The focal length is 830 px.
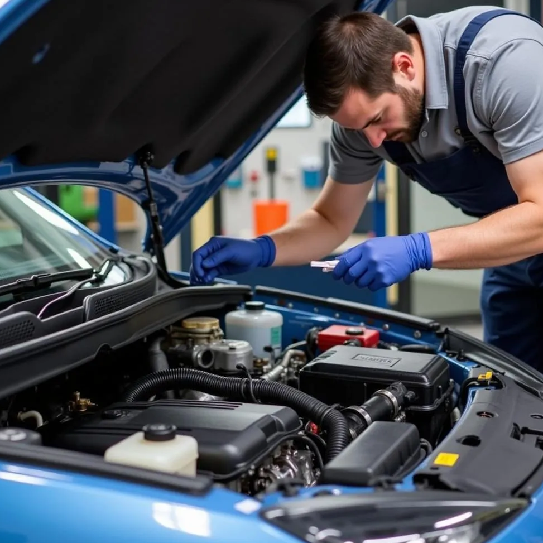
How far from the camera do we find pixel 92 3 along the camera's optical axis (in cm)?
145

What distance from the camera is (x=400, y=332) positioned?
2299 millimetres

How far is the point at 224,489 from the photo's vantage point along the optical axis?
121cm

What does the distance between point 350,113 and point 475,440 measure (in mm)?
900

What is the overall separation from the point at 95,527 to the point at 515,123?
133cm

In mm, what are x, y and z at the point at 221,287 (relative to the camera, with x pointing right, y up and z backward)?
(-138, -43, -2305)

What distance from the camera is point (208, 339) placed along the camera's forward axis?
2.08 m

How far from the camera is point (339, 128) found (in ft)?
8.07

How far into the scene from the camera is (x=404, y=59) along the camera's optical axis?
2.04 meters

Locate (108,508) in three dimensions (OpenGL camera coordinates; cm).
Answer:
(-23, -33, -116)

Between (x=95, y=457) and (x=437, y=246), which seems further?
(x=437, y=246)

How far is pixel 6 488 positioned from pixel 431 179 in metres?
1.50

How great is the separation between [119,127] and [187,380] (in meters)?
0.63

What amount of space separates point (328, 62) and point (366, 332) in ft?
2.34

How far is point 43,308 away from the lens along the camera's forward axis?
174 cm

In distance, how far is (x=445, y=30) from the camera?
2145mm

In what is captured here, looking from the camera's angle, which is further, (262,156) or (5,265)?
(262,156)

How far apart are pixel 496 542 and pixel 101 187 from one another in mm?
1419

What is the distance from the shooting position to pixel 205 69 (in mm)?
1956

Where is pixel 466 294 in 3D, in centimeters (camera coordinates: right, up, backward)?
(157, -19, -668)

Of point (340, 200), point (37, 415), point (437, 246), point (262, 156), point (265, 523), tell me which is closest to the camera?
point (265, 523)

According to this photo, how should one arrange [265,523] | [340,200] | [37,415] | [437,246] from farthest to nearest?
[340,200]
[437,246]
[37,415]
[265,523]

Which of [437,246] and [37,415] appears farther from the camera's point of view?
[437,246]
